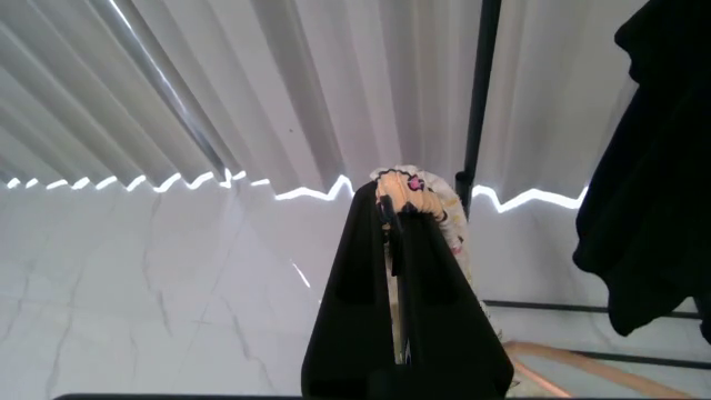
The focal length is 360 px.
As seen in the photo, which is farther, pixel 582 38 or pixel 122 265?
pixel 122 265

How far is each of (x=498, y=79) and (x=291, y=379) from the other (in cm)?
112.8

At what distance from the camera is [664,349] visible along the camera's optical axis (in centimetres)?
103.9

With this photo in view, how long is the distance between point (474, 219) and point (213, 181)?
47.77 inches

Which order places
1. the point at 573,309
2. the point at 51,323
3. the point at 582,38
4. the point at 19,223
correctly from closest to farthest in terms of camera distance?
the point at 582,38 → the point at 573,309 → the point at 51,323 → the point at 19,223

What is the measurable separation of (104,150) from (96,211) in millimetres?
320

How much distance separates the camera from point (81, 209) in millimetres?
1779

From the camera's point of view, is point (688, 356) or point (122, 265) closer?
point (688, 356)

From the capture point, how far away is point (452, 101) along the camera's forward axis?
1123mm

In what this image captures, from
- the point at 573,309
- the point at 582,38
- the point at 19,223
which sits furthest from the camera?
the point at 19,223

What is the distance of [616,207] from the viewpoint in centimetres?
66.0

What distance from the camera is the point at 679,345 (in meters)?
1.037

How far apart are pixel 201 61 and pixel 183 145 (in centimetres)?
54.2

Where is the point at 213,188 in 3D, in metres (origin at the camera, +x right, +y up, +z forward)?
(-0.663, 0.061, 1.720)

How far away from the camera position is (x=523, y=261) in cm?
126.3

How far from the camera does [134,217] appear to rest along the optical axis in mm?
1702

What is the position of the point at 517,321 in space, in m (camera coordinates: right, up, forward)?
(0.536, -0.392, 1.158)

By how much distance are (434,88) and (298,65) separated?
1.408 ft

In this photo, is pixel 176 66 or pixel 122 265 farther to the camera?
pixel 122 265

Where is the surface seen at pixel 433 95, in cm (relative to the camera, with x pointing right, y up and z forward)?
(25.8, 33.5, 113.1)

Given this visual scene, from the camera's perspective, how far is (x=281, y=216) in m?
1.566

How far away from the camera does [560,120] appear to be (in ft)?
3.554

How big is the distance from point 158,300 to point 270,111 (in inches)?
34.29
